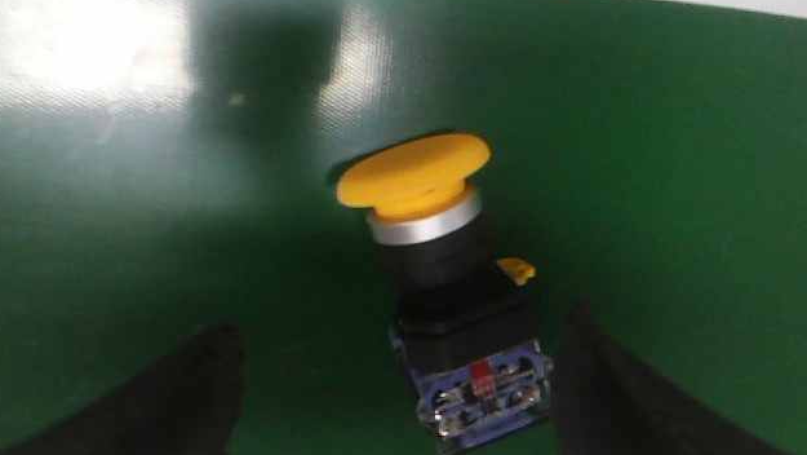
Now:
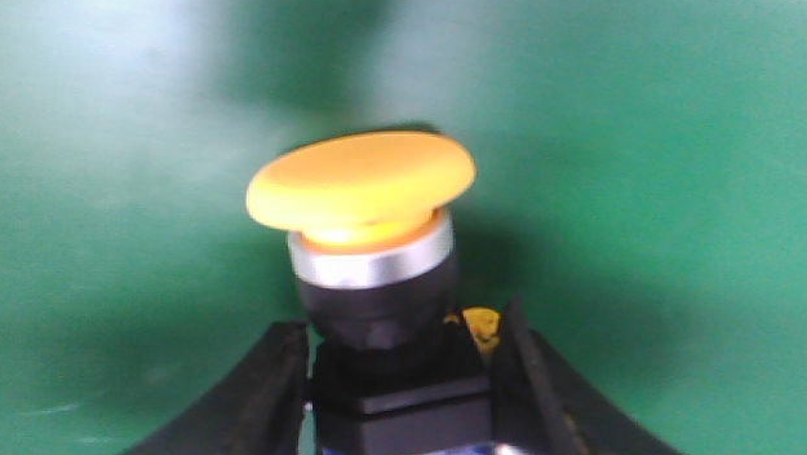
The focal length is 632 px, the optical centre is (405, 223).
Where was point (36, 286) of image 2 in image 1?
out of view
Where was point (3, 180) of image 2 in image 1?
out of view
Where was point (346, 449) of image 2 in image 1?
moved
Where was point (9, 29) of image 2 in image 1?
out of view
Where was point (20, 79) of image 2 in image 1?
out of view
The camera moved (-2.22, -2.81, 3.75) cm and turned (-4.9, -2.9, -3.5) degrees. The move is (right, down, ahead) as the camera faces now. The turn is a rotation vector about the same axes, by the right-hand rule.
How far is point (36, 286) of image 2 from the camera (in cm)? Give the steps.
Same point in image 1: out of view, so can't triangulate
Estimated depth ≈ 13.0 cm
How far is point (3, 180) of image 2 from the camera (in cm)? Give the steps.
Same point in image 1: out of view, so can't triangulate
Estimated depth ≈ 12.3 cm
